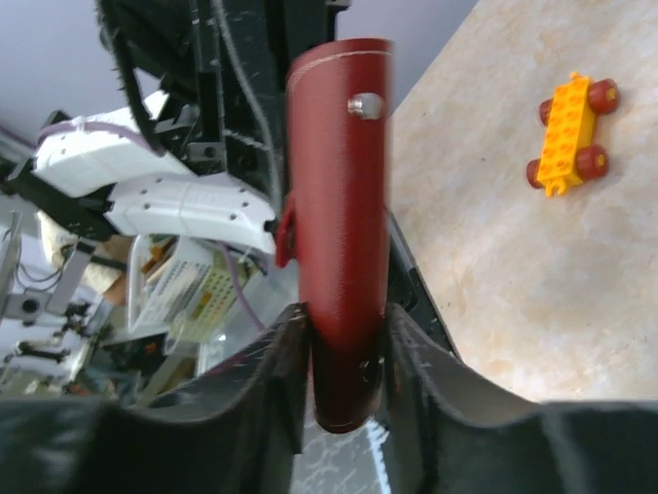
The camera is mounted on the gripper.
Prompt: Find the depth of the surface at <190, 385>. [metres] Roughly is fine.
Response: 0.08 m

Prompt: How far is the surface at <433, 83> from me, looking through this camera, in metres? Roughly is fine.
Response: 0.64 m

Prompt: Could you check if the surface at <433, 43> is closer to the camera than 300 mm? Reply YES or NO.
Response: NO

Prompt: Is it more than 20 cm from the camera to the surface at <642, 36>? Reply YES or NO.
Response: YES

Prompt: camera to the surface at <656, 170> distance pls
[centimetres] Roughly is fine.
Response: 31 cm

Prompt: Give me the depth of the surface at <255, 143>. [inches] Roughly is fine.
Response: 9 in

